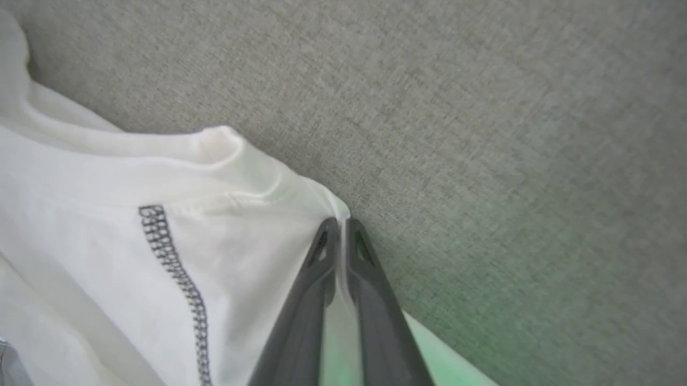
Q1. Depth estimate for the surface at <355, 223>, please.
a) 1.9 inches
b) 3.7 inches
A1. b

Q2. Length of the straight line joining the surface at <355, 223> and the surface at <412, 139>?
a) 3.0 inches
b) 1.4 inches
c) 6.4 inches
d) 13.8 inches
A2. b

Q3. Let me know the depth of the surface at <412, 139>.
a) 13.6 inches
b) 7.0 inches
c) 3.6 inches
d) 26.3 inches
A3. c

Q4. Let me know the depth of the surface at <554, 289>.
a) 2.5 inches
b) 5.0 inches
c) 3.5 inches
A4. c

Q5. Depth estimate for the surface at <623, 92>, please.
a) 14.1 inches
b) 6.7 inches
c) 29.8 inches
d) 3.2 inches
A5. d

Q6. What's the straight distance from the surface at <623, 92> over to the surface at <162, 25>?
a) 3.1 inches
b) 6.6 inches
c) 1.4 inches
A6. b

